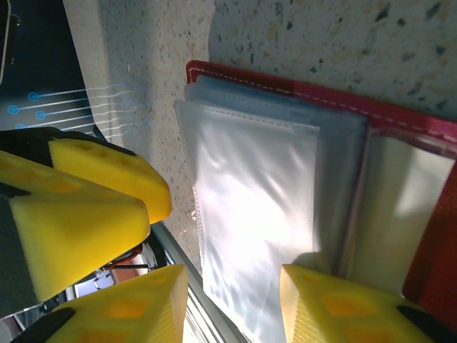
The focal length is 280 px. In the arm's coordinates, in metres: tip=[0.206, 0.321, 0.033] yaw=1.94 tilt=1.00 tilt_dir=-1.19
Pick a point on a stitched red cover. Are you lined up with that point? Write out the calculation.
Stitched red cover: pixel (430, 285)
Where the gripper would land if lowered straight down: (265, 262)
Gap right in the image ~ 0.044 m
Gap up in the image ~ 0.023 m (measured parallel to the ground, though from here the point appears below the landing spot)
Image right, in the arm's axes = (cos(yaw), sin(yaw)) = (cos(1.94), sin(1.94)) = (-0.361, 0.933)
Image up, in the arm's axes = (-sin(yaw), cos(yaw)) = (-0.933, -0.361)
Move = gap right * image right + gap up * image up = 0.044 * (-0.361, 0.933) + 0.023 * (-0.933, -0.361) = (-0.037, 0.033) m
Goal = tip + move = (0.206, 0.321) + (-0.037, 0.033) = (0.169, 0.354) m
Distance to move = sqrt((-0.037)**2 + 0.033**2) = 0.050 m
Lined up (within 0.02 m)? 0.050 >= 0.02, so no
